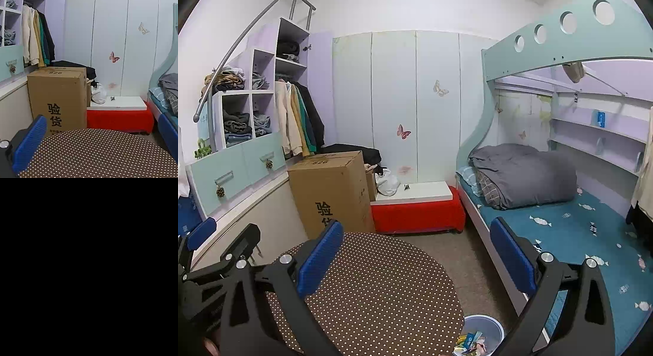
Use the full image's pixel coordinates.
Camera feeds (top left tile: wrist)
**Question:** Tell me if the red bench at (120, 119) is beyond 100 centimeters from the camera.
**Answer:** Yes

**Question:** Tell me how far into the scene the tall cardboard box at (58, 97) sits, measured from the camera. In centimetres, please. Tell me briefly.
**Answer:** 104.3 centimeters, roughly.

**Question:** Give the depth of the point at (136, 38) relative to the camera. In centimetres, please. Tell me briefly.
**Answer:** 150.0 centimeters, roughly.

